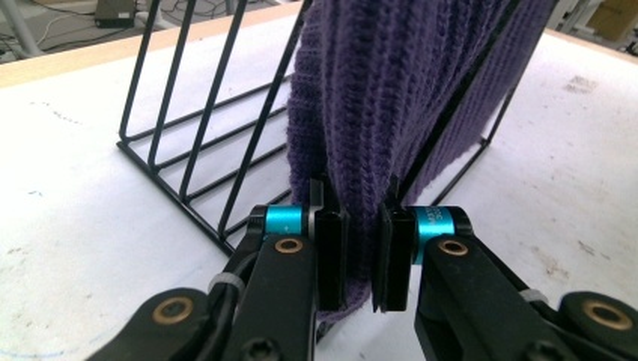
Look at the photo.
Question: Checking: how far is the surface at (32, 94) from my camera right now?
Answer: about 22.4 centimeters

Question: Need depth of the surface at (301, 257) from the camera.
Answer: about 6.6 centimeters

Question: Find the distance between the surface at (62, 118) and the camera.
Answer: about 21.0 centimeters

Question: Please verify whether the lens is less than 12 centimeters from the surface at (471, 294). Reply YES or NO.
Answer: YES

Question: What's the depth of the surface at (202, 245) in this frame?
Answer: about 15.6 centimeters

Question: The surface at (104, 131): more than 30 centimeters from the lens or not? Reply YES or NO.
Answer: NO

